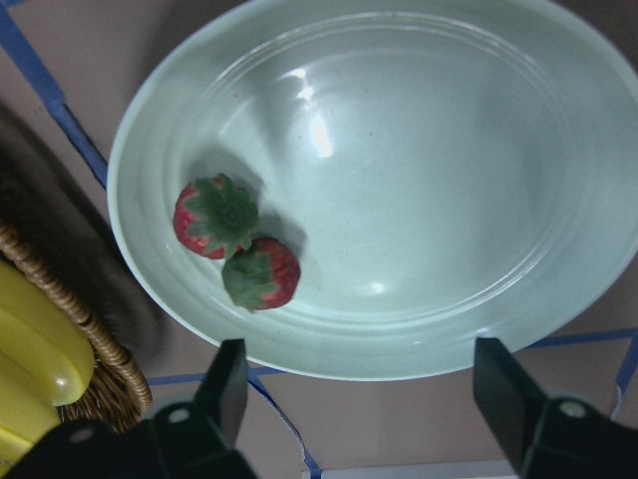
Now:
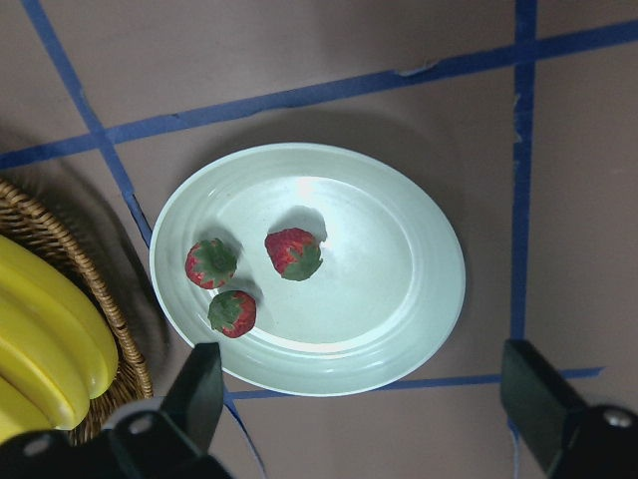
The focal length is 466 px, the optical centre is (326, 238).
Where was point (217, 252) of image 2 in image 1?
[227, 200]
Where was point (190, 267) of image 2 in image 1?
[183, 228]
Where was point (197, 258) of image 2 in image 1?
[194, 213]
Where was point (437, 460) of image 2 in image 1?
hidden
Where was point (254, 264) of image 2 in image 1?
[286, 206]
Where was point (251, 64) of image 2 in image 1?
out of view
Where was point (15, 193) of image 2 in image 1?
out of view
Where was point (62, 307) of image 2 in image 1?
out of view
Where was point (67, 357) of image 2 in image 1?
[6, 384]
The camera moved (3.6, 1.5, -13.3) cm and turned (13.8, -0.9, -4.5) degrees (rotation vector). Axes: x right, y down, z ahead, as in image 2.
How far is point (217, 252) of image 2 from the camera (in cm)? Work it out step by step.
Same point in image 1: (227, 200)
Lens distortion: small
Without the rotation = (227, 200) rotated by (-13.8, 0.9, 4.5) degrees = (233, 305)
Parallax in y = 305 - 252 = 53 px
Pixels from centre = 305 - 238 = 67 px
Depth = (focal length · move down - pixels from centre · move ahead) / parallax = (466 · 1.5 - 67 · (-13.3)) / 53 = (699 - (-891.1)) / 53 = 1590.1 / 53 = 30.0 cm
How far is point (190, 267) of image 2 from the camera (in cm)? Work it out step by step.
Same point in image 1: (183, 228)
Lens distortion: small
Without the rotation = (183, 228) rotated by (-13.8, 0.9, 4.5) degrees = (185, 330)
Parallax in y = 330 - 267 = 63 px
Pixels from centre = 330 - 238 = 92 px
Depth = (focal length · move down - pixels from centre · move ahead) / parallax = (466 · 1.5 - 92 · (-13.3)) / 63 = (699 - (-1223.6)) / 63 = 1922.6 / 63 = 30.5 cm
